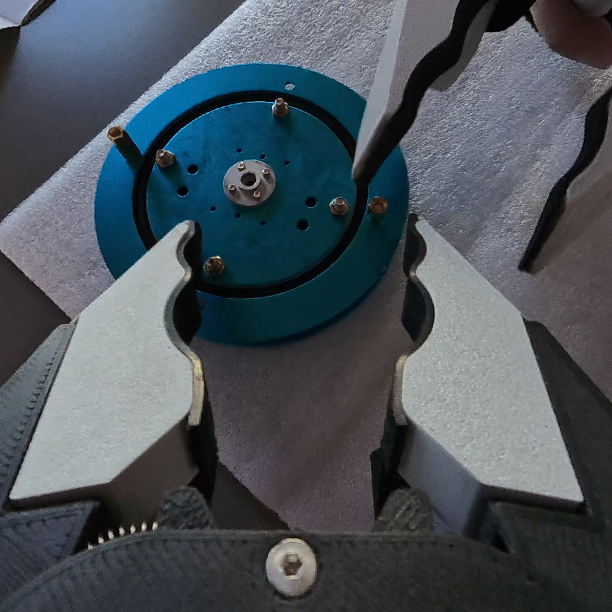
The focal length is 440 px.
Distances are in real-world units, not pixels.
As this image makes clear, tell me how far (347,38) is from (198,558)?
0.758 feet

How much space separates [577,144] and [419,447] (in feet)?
0.59

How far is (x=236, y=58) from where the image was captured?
21.3 cm

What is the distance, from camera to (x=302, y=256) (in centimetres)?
15.7

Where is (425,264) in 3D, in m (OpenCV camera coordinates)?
(0.029, -0.011, 0.107)

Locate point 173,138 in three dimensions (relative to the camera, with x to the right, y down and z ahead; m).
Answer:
(-0.054, -0.068, 0.172)

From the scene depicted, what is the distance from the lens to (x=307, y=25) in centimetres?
21.5

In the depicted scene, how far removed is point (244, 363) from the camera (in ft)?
0.57

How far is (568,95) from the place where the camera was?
0.637 ft

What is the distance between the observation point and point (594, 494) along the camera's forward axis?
2.52 inches

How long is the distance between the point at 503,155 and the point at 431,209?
43mm

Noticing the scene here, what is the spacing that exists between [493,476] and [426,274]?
0.164 ft

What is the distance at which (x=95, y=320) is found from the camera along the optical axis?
9.3 cm

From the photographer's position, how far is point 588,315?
0.17 m

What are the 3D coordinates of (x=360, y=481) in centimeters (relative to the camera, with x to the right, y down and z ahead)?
(1.9, 6.0, 16.1)

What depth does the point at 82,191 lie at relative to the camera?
19.8 centimetres
